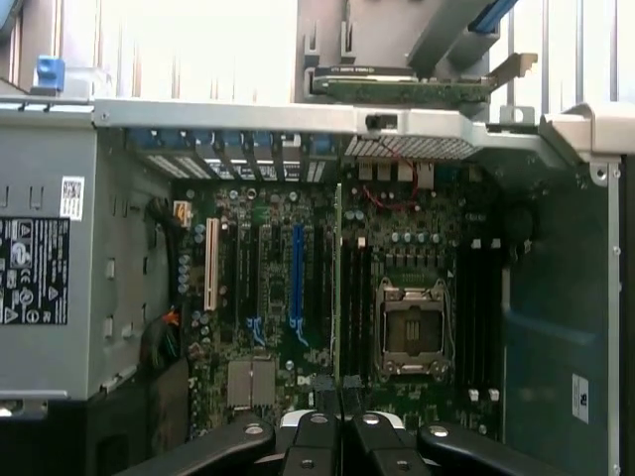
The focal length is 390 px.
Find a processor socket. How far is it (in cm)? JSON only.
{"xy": [411, 329], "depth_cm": 38.6}
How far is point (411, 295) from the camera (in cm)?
38.4
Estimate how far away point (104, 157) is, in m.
0.245
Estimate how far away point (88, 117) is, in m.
0.231
